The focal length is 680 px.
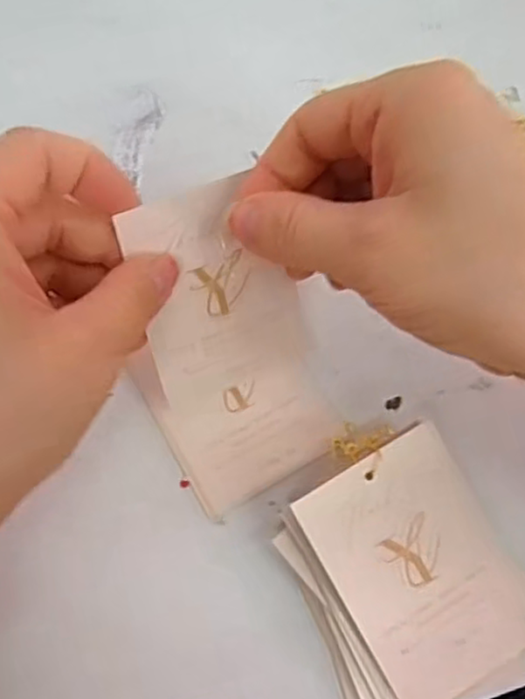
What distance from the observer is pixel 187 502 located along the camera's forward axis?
0.862 ft

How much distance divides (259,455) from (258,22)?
21.1cm

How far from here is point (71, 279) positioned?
0.759ft

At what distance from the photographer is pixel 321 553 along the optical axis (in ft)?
0.78

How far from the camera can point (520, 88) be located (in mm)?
329

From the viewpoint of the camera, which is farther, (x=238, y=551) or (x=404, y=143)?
(x=238, y=551)

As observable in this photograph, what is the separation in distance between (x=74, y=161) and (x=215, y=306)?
0.07m

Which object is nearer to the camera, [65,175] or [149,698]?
[65,175]

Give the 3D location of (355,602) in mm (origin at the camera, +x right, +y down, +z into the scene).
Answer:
(32, 88, 238)

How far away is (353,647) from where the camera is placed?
0.789 ft

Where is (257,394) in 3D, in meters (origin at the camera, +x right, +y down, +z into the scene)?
(-0.002, 0.018, 0.276)

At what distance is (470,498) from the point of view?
25.3 cm

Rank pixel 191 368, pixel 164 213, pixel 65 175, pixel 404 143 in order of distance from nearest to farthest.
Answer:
1. pixel 404 143
2. pixel 65 175
3. pixel 164 213
4. pixel 191 368

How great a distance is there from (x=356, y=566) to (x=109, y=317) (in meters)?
0.12

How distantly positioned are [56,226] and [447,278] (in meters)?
0.12

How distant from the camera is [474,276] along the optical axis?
0.569 feet

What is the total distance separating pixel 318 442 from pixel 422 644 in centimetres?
8.0

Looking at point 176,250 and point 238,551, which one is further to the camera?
point 238,551

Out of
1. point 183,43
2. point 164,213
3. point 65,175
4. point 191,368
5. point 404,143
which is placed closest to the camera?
point 404,143

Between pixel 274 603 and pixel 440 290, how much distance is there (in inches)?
5.59

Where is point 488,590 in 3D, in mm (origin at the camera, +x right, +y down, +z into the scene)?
(80, 86, 249)

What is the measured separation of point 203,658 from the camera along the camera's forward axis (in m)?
0.25

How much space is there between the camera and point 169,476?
0.867 feet
